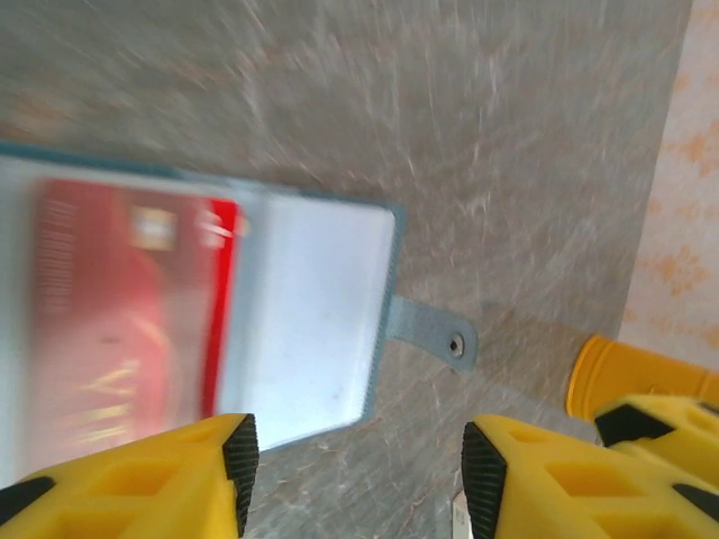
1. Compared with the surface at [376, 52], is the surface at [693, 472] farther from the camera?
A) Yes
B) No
B
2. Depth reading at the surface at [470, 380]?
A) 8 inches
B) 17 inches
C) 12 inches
C
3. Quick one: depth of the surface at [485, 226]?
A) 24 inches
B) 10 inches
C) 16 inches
B
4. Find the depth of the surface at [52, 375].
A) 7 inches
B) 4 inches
B
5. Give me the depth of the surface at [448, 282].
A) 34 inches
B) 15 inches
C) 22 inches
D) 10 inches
D
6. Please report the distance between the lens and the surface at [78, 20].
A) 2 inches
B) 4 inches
B
